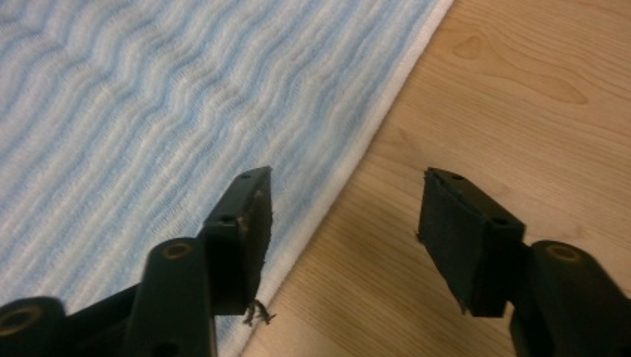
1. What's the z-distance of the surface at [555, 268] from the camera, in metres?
Roughly 0.063 metres
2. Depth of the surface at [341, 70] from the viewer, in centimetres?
Roughly 16.5 centimetres
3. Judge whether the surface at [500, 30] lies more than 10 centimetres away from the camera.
Yes
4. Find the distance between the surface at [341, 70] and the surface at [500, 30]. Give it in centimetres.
Roughly 8.3 centimetres
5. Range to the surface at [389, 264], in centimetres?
Roughly 14.1 centimetres
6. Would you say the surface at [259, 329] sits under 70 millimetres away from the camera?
No
